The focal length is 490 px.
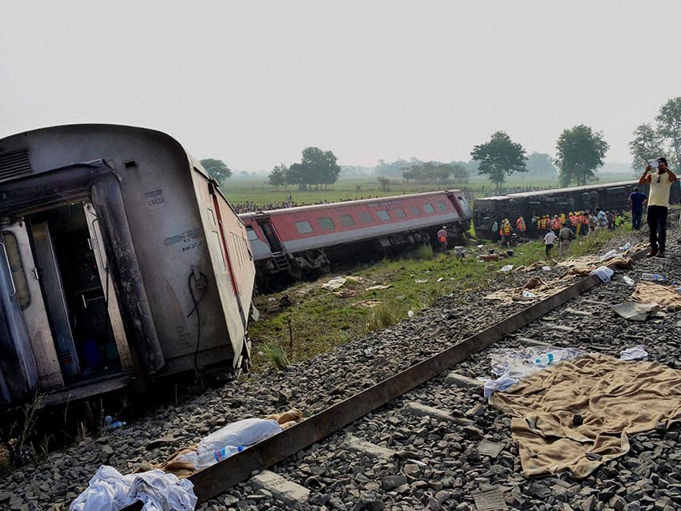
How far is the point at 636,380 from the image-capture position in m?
4.11

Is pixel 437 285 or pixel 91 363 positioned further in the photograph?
pixel 437 285

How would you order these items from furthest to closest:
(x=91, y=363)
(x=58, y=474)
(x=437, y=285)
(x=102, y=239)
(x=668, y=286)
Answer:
(x=437, y=285)
(x=668, y=286)
(x=91, y=363)
(x=102, y=239)
(x=58, y=474)

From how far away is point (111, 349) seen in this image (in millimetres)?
6300

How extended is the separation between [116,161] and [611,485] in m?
5.08

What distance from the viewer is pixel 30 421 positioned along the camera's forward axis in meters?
4.63

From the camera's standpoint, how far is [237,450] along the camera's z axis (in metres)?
3.56

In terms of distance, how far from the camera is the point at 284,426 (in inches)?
155

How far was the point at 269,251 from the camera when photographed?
14.6 m

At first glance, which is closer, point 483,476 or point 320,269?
point 483,476

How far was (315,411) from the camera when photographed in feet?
14.4

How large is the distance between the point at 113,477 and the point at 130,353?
7.31 feet

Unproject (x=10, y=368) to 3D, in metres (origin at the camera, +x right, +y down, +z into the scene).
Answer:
(-3.36, 1.15, 4.88)

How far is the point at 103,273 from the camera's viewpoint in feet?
16.5

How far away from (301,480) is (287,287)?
11.9m

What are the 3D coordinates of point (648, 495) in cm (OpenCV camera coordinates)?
(162, 126, 261)

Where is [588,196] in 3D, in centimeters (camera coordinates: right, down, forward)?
(1305, -310, 2610)

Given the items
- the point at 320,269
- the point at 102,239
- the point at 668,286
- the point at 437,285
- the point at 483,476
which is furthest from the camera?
the point at 320,269

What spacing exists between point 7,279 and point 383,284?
381 inches

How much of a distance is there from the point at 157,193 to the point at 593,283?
6783 mm

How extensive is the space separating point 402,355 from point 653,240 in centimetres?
683

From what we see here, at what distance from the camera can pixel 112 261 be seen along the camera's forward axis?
502cm

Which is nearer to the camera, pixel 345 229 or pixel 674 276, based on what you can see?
pixel 674 276
